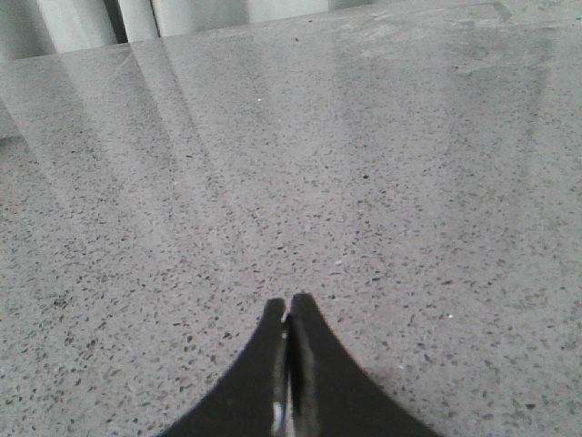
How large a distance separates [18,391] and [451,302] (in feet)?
0.554

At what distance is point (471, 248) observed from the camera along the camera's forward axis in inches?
7.79

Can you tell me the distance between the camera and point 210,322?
185 mm

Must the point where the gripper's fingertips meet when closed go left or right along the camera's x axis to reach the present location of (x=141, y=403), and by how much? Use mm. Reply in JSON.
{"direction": "left", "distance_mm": 55}

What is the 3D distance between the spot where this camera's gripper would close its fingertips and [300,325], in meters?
0.022

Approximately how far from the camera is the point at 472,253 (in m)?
0.195

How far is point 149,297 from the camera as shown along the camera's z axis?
0.664ft

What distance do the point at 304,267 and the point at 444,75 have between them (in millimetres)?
238

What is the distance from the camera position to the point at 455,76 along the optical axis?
1.169ft

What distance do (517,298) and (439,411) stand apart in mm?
59

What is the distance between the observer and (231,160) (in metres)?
0.297

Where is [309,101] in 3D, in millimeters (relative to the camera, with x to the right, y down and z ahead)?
(17, -85, 360)

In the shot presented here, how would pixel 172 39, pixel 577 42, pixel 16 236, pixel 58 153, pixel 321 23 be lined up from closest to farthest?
1. pixel 16 236
2. pixel 58 153
3. pixel 577 42
4. pixel 321 23
5. pixel 172 39

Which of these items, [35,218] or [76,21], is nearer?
[35,218]

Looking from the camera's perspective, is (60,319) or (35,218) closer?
(60,319)

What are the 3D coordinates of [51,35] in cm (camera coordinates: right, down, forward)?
(-32.3, -23.6, 61.7)

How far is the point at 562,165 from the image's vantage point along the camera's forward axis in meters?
0.238

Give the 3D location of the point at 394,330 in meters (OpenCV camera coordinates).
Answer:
(0.040, 0.046, 0.169)

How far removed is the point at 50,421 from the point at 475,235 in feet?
0.607

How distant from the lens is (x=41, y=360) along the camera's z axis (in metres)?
0.182

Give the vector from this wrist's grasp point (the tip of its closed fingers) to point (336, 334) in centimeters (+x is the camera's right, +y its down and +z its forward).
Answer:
(1.5, 1.6, 5.4)

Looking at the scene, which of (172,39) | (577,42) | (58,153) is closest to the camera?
(58,153)

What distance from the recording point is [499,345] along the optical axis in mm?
157

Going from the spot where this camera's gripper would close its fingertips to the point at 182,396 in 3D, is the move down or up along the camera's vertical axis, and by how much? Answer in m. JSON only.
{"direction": "down", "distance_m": 0.035}

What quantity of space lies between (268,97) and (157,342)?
24.9 cm

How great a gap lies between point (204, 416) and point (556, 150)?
252 mm

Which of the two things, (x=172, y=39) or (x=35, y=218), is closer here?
(x=35, y=218)
